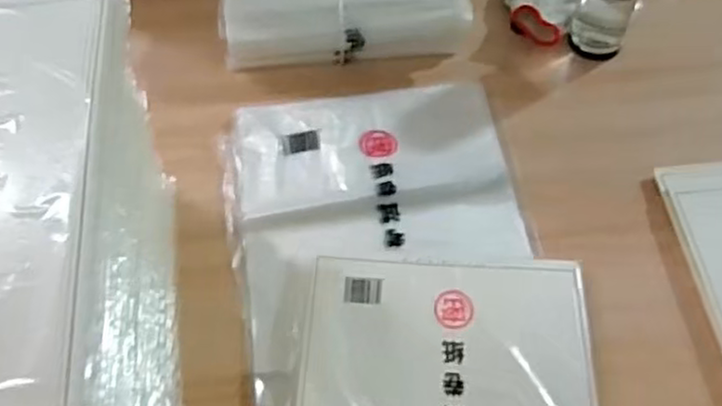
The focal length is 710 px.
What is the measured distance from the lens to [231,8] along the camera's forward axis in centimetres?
84.2

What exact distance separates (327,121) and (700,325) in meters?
0.44

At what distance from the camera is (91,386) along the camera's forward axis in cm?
37.6

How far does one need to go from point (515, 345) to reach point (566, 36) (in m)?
0.42

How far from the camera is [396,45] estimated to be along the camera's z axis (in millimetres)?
853

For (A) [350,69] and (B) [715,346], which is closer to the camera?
(B) [715,346]

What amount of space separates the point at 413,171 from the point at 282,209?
0.489ft

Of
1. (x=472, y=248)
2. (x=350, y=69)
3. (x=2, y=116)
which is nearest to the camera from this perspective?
(x=2, y=116)

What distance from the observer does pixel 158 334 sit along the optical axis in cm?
64.7

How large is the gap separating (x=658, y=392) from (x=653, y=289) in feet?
0.32

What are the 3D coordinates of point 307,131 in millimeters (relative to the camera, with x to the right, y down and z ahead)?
(-62, -82, 814)

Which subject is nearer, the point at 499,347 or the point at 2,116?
the point at 2,116

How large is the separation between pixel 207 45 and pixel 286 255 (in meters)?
0.37

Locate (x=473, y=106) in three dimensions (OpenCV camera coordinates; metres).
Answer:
(0.129, -0.111, 0.813)

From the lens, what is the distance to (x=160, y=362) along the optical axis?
635mm

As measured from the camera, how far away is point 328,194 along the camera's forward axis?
2.512 feet

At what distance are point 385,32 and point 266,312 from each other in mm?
355

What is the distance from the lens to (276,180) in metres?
0.78

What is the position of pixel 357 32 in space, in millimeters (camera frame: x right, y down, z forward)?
(-5, -199, 824)

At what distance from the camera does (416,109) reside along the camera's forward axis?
81.9cm

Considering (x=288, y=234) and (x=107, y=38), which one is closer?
(x=107, y=38)

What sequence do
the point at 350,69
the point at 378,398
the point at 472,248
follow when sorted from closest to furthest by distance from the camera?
the point at 378,398
the point at 472,248
the point at 350,69

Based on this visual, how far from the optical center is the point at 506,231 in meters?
0.72
